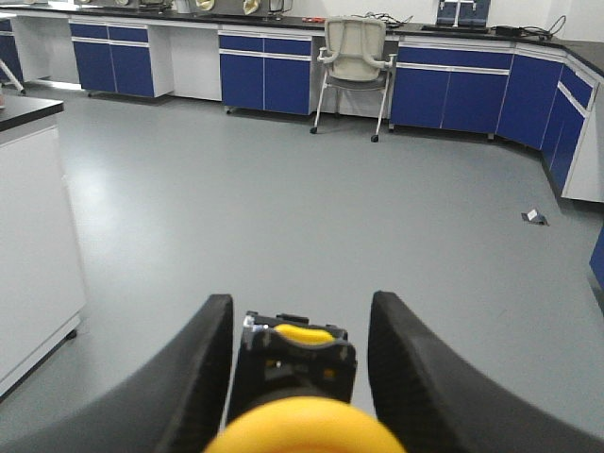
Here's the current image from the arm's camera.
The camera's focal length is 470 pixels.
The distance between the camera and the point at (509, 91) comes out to 11.1 ft.
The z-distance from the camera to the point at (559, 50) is 9.8 ft.
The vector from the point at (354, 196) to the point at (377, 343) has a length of 8.2 ft.
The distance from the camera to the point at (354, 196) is 8.5 ft.
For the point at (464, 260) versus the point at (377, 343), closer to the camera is the point at (377, 343).
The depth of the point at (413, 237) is 7.1 ft.
